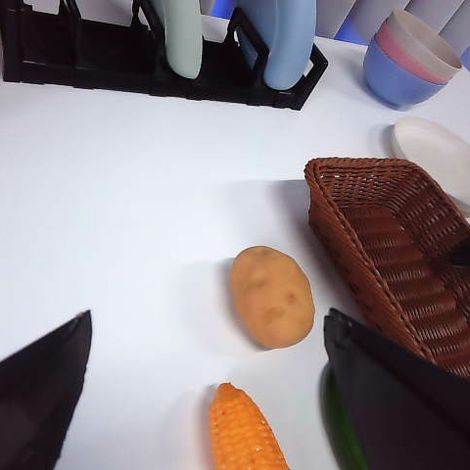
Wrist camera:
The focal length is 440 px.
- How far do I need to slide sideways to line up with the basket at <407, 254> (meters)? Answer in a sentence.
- The side-to-side move that centers the gripper on the basket at <407, 254> is 0.225 m right.
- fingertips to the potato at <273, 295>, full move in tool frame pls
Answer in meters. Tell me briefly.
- Move 0.050 m right, 0.093 m down and 0.193 m forward.
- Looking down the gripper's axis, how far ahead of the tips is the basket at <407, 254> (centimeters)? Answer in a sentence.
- For the fingertips to be even with the basket at <407, 254>, the arm must advance 35.2 cm.
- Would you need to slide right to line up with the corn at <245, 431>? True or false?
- True.
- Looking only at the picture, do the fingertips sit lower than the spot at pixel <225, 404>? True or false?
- False.
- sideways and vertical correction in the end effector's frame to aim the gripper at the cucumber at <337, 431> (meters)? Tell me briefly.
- It's 0.097 m right and 0.186 m down.
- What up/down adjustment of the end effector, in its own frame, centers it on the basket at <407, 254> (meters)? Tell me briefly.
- Move 0.125 m down.
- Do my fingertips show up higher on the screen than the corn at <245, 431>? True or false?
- True.
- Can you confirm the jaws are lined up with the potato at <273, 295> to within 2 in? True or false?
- False.
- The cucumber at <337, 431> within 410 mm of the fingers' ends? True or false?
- True.
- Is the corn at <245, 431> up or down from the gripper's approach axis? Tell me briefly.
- The gripper should go down.
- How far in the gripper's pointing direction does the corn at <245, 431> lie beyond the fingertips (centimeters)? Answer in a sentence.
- The axial distance from the jaws to the corn at <245, 431> is 10.4 cm.
